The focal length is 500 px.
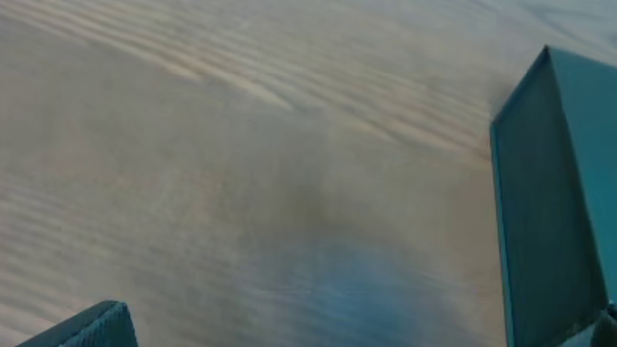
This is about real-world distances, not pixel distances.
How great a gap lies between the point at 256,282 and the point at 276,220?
3.8 centimetres

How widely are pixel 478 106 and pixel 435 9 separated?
0.12m

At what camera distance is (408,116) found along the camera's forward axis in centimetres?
35.2

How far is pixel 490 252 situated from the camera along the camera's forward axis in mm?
294

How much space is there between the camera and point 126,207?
0.27m

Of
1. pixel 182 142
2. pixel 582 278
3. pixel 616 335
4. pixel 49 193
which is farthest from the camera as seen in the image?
pixel 182 142

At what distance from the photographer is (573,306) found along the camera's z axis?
211 mm

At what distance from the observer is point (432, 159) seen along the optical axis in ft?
1.09

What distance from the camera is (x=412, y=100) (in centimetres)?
36.4

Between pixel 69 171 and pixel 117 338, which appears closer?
pixel 117 338

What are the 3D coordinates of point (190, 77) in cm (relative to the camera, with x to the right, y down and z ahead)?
(-7.6, -6.3, 33.3)

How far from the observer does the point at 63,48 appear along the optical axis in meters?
0.33

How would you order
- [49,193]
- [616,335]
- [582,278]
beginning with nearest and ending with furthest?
[616,335]
[582,278]
[49,193]

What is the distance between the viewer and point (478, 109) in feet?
1.22

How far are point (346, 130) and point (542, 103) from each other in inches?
4.90

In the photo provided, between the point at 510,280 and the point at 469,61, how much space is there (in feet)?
0.68

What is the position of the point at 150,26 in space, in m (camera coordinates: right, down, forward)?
(-0.108, -0.102, 0.353)

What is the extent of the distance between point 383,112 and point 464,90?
8.2 cm

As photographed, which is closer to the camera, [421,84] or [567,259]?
[567,259]

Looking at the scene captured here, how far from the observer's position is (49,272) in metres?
0.24

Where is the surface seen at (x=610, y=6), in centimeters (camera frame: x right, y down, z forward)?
(35.3, -19.5, 53.9)

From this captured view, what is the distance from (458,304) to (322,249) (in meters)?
0.08

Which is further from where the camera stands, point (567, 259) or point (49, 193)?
point (49, 193)
